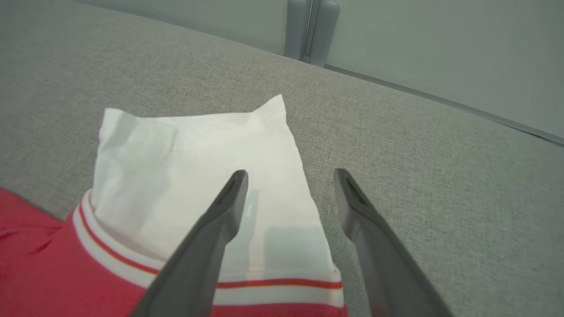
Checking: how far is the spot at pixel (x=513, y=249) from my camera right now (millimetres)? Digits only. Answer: 144
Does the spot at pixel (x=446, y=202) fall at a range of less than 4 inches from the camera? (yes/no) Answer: No
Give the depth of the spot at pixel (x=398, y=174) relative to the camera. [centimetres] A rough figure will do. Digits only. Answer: 16
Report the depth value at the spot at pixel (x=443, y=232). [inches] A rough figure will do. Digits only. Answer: 6
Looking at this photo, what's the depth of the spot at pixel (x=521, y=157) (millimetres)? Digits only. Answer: 176
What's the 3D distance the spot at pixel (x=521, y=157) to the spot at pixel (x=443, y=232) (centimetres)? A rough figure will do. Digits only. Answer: 11
